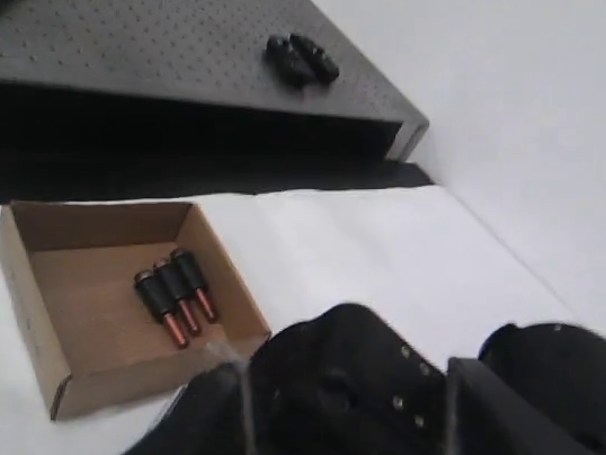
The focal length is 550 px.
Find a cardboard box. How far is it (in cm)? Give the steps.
Location: (72, 258)
Edge pixels: (107, 205), (162, 391)
Apparent size = sqrt((162 - 107)^2 + (391 - 205)^2) = 194 px
Physical size: about 15.4 cm
Depth = focal length * physical size / apparent size = 550 * 15.4 / 194 = 43.7 cm
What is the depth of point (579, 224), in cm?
72.5
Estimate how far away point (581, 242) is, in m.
0.727
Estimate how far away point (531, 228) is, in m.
0.775
